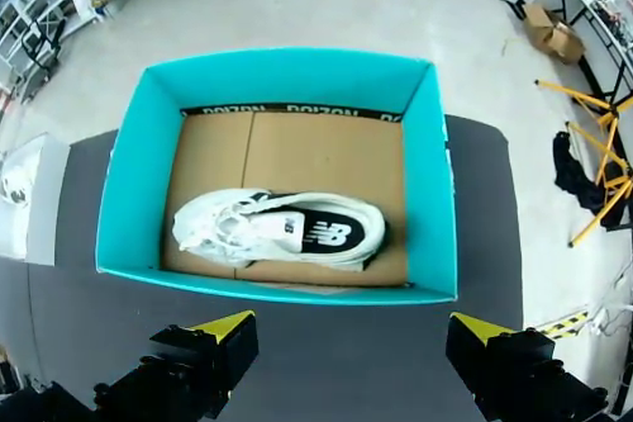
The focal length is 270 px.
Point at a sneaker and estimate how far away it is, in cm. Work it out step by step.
Location: (238, 227)
Endpoints: (278, 259), (280, 194)
Size in the image = √((280 - 278)² + (259 - 194)²) = 65 px
Actual size ≈ 7.4 cm
Depth = focal length · actual size / size in the image = 270 · 7.4 / 65 = 30.7 cm
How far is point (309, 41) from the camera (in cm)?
134.4
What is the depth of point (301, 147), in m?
0.40
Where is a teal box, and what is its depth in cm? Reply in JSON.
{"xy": [395, 88], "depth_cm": 34.4}
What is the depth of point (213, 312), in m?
0.35
